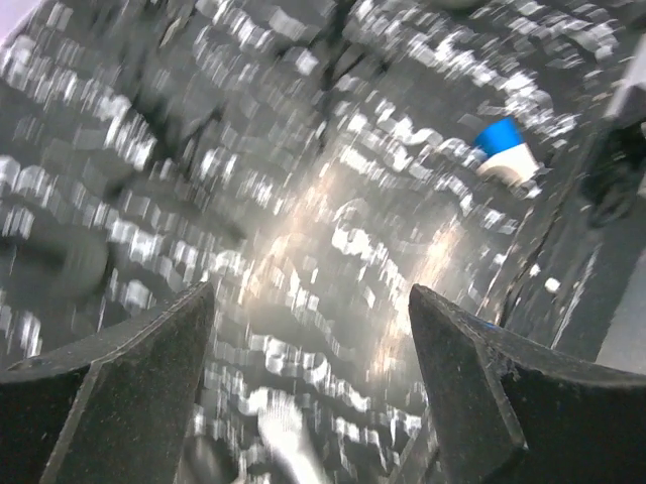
how far away is the spot at pixel (452, 96) from the camera in this shot
[inches] 21.2in
At what distance from the camera does the spot at pixel (35, 145) appear in inches? 19.2in
distance from camera to the spot at pixel (190, 86) in inches? 20.3in
What's the camera depth reading for the spot at pixel (274, 185) in inches? 19.6in
Estimate the real-world distance between the spot at pixel (452, 96) and the spot at pixel (438, 58). [inches] 2.3in
What's the range from the camera to the spot at pixel (280, 252) in inches? 19.0in
Need depth of the spot at pixel (335, 178) from the camera. [inches] 19.9in
